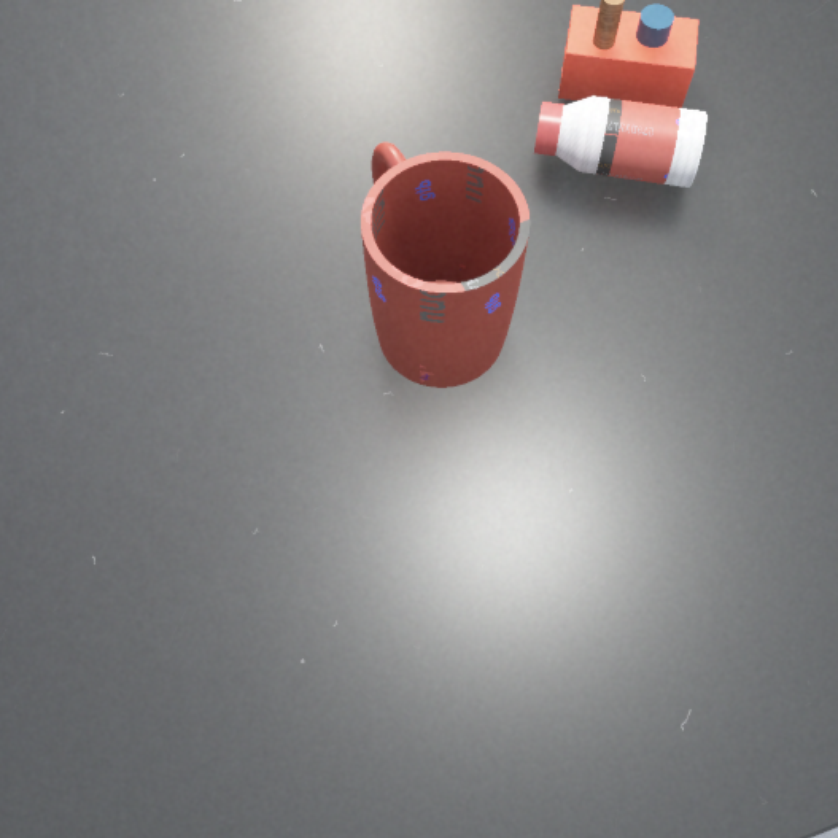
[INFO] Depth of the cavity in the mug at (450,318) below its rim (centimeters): 10.4
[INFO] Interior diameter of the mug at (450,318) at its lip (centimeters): 7.1
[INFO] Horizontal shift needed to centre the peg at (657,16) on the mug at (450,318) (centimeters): 22.3
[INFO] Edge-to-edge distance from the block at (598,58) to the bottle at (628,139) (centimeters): 2.3
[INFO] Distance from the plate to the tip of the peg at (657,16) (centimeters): 1.5
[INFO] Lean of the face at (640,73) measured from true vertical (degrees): 0
